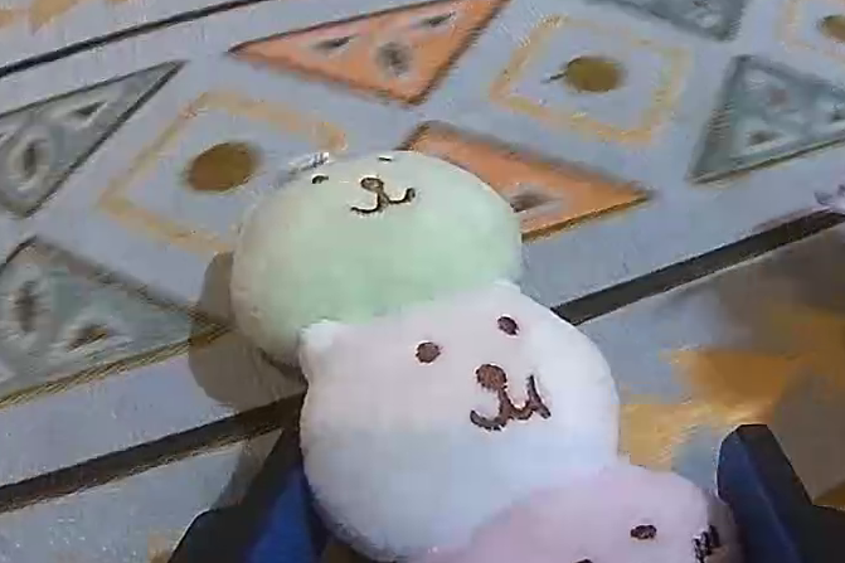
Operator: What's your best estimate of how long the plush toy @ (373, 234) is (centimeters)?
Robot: I make the plush toy @ (373, 234) about 4.8 centimeters.
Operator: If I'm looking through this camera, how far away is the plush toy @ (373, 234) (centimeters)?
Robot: Roughly 12.0 centimeters from the viewpoint.
